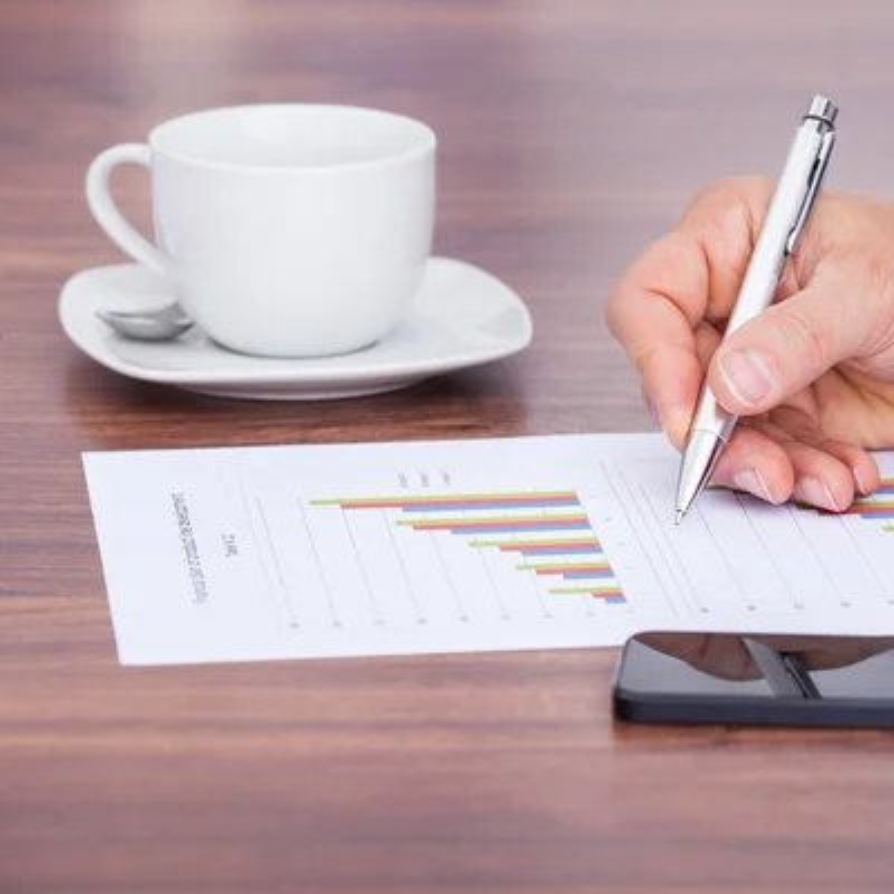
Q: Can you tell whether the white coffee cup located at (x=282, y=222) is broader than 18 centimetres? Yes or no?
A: No.
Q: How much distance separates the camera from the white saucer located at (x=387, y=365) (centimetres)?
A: 98.2 centimetres.
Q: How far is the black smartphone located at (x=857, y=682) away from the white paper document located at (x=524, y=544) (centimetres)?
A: 12.7 centimetres.
